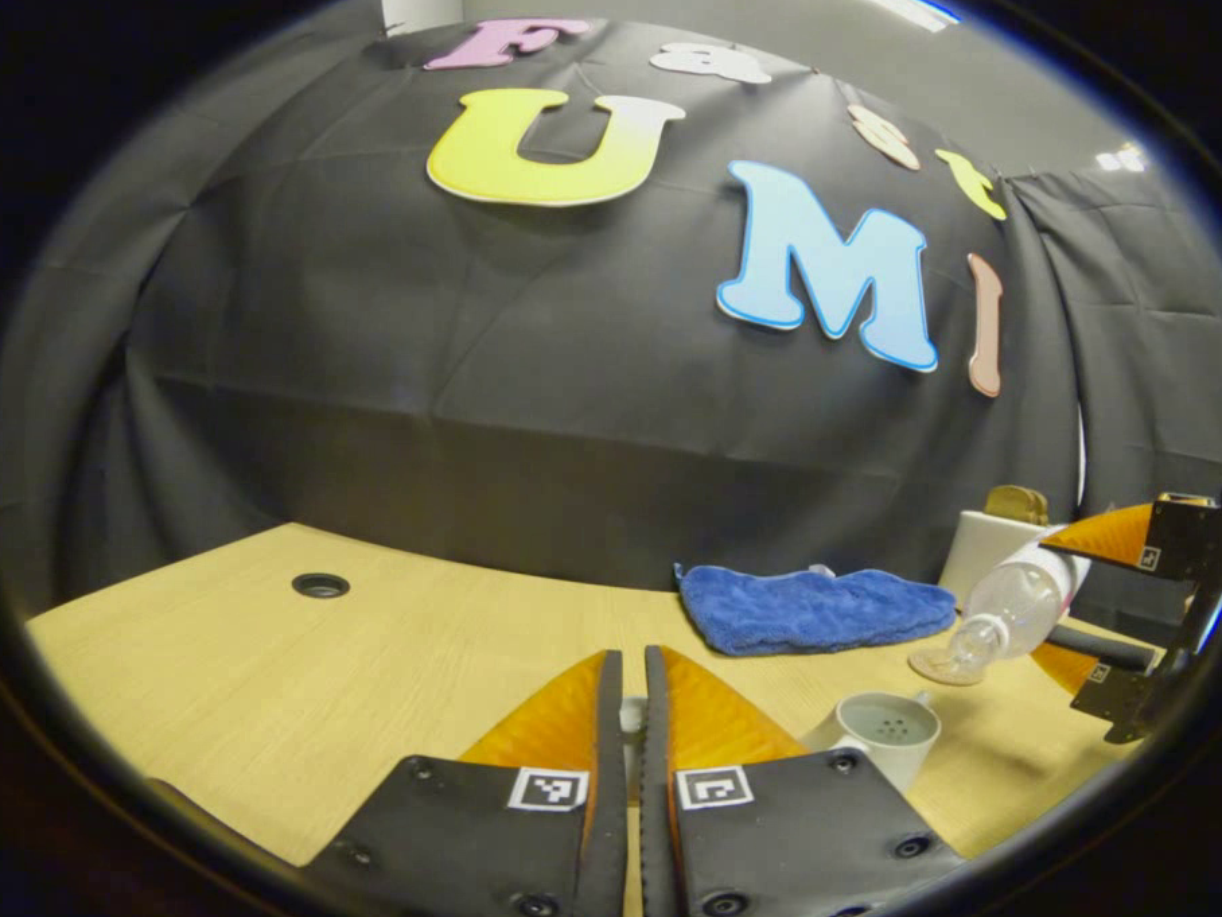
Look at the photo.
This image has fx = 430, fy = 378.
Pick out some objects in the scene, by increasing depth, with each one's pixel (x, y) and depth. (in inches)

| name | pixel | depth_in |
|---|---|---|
| blue towel | [816, 609] | 16.2 |
| blue letter M | [785, 218] | 19.2 |

